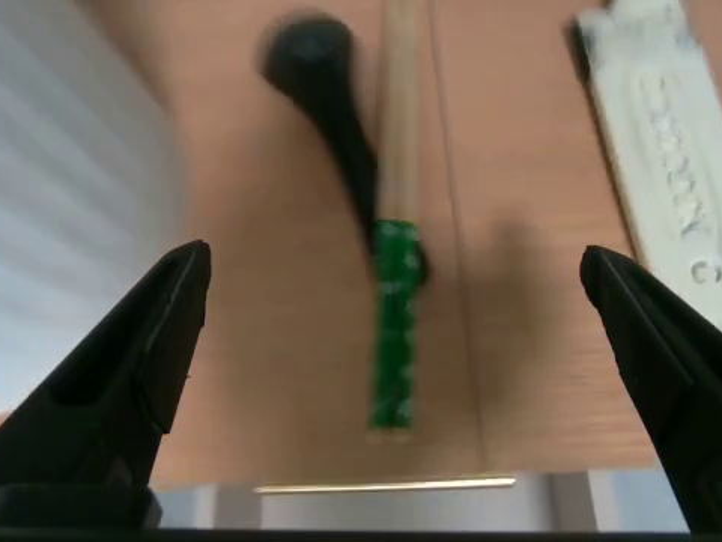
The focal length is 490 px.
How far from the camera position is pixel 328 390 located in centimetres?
19.5

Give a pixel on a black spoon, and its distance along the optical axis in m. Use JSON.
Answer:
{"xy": [328, 91], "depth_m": 0.223}

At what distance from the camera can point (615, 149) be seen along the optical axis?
0.207m

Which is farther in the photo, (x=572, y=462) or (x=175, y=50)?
(x=175, y=50)

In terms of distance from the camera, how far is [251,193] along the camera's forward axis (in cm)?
23.0

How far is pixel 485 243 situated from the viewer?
0.686 feet

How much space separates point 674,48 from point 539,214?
10.6 centimetres

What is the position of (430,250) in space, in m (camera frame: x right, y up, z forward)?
(0.030, 0.009, 0.210)

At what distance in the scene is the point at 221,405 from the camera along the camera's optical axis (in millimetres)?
197

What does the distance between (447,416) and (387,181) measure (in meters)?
0.098

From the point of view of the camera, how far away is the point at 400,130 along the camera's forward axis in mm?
224

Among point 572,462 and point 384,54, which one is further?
point 384,54

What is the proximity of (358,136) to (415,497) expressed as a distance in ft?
0.484

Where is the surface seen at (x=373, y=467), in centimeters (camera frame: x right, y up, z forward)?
(0.5, -7.4, 18.5)

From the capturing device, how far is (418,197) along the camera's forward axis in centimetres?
22.0

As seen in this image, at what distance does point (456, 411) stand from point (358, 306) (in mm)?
57

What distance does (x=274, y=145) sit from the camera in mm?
240
